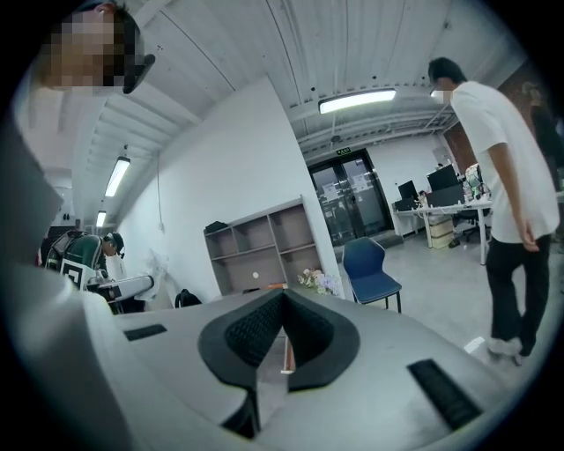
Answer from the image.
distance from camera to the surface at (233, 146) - 1.1 m
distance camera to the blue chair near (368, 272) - 1.2 m
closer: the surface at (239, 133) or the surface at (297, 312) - the surface at (297, 312)
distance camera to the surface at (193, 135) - 1.3 m
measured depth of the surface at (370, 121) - 2.1 m
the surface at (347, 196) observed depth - 3.4 m
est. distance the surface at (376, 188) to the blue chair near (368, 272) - 2.9 m
